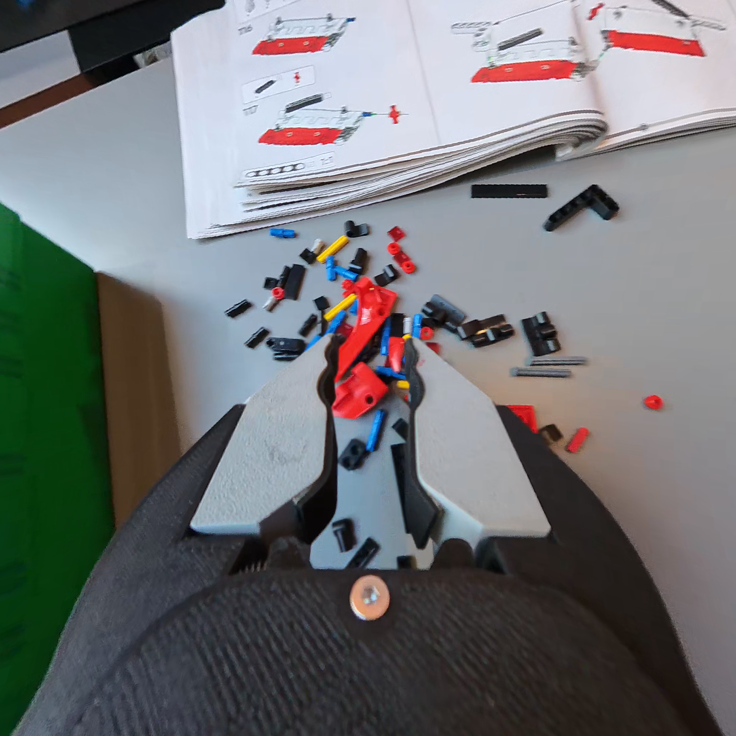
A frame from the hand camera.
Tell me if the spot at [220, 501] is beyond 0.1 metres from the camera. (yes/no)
No
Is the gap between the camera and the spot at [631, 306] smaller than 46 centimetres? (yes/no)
Yes
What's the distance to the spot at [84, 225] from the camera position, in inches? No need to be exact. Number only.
9
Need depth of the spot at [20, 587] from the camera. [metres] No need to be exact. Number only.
0.14
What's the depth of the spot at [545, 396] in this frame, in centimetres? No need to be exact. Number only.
19
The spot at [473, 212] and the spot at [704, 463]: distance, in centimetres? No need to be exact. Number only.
19
